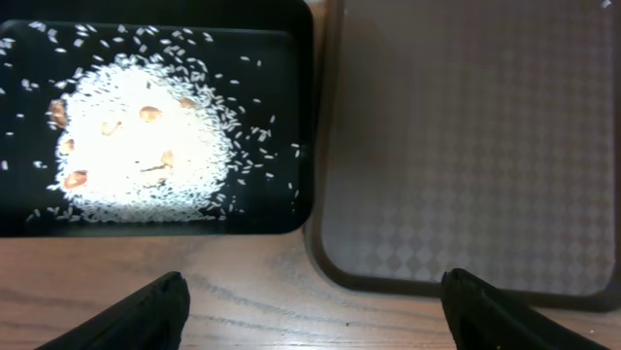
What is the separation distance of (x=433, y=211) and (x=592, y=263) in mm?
157

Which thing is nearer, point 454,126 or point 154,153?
point 154,153

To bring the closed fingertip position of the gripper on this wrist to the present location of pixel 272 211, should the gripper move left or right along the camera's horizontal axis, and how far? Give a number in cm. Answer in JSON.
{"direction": "left", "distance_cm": 3.3}

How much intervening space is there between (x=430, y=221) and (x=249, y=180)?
16.0cm

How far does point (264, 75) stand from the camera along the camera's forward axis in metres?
0.277

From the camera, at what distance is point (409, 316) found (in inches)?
10.56

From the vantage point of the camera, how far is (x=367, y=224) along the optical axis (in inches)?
10.66

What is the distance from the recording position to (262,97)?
274 millimetres

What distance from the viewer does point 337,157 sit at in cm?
27.5

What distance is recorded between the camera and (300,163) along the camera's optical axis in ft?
0.891

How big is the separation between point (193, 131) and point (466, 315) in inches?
9.43

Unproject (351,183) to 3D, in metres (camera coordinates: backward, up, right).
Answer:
(-0.274, -0.006, 0.033)

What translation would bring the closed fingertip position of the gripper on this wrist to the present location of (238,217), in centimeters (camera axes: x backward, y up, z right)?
(-16.7, 0.0, -6.1)

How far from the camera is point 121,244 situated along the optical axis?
10.00 inches

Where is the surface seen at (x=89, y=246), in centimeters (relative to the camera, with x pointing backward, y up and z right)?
(-25.1, -5.7, -18.0)

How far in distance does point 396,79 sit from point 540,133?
147 millimetres

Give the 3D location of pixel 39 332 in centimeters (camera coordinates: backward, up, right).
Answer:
(-24.1, -12.1, -21.2)

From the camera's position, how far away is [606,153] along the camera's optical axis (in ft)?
0.978

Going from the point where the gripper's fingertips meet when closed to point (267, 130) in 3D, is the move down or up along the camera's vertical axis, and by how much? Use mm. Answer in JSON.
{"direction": "up", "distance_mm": 73}

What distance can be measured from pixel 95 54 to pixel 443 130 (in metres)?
0.311

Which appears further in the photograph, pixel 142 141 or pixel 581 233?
pixel 581 233

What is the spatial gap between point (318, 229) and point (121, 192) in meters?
0.163

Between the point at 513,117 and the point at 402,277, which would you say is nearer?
the point at 402,277

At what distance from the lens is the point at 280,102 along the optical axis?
275 millimetres

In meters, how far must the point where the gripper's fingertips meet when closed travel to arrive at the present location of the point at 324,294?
0.181
